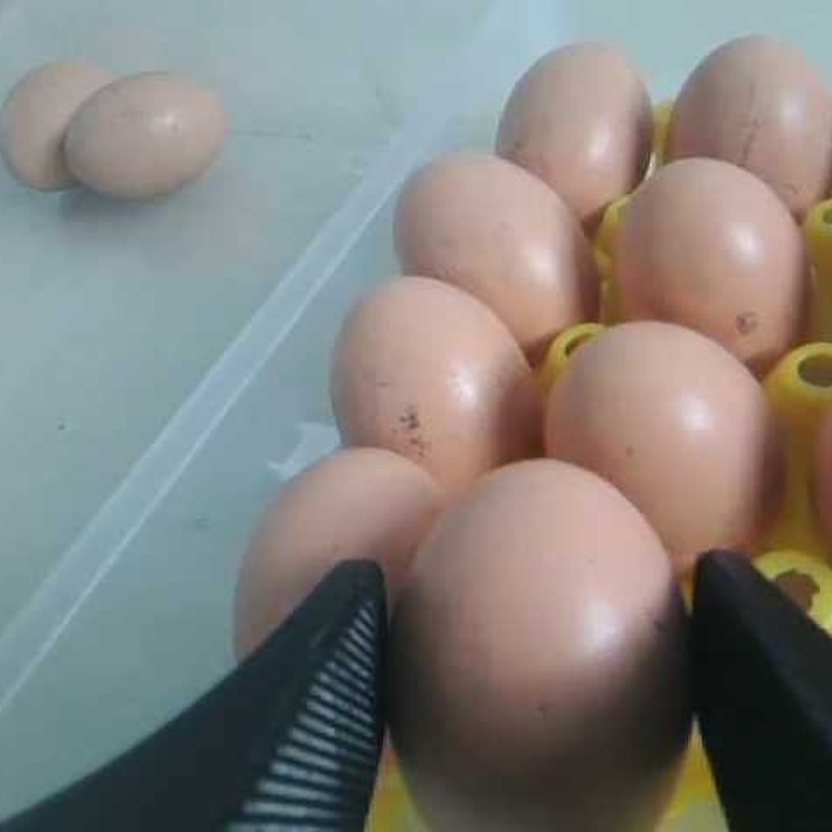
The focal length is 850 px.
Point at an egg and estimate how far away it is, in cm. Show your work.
Pixel: (538, 680)
Edges: (390, 645), (687, 645)
Size in the image = 687 - 390 = 297 px
Physical size ≈ 3.7 cm
Distance = focal length · physical size / size in the image = 850 · 3.7 / 297 = 10.6 cm
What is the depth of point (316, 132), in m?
0.35
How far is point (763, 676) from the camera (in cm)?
8.9
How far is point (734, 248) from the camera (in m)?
0.17
